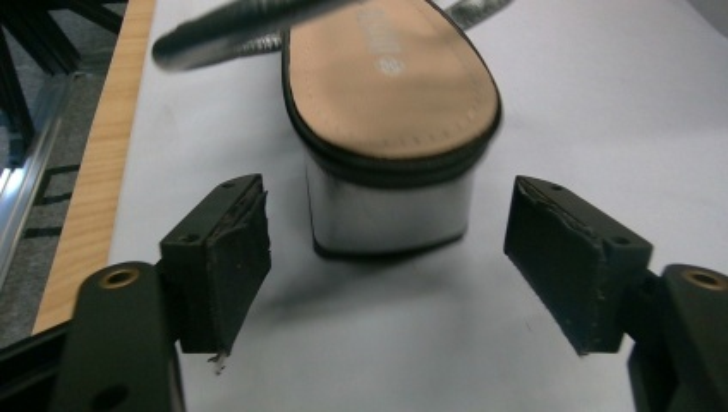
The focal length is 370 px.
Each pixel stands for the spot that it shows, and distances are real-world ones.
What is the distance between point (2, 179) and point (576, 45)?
3.600ft

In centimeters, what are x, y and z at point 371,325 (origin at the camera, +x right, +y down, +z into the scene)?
(0.2, 3.6, 11.2)

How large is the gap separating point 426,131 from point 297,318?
6.7 centimetres

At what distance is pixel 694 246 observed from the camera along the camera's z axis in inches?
4.94

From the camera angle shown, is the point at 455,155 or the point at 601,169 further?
the point at 601,169

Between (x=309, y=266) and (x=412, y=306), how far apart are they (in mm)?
35

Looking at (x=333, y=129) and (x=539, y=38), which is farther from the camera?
(x=539, y=38)

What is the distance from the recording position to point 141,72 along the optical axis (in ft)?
0.556

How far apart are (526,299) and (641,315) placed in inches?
1.94

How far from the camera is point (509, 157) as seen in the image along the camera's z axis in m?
0.144

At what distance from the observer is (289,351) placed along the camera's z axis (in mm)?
108

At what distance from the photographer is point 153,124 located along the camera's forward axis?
0.500 ft

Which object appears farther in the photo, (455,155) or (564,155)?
(564,155)

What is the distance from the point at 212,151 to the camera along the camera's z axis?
14.5cm

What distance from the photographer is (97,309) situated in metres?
0.059

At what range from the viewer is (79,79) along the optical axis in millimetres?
1015

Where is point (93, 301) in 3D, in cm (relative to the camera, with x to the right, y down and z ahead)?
(-4.5, 1.6, 6.1)
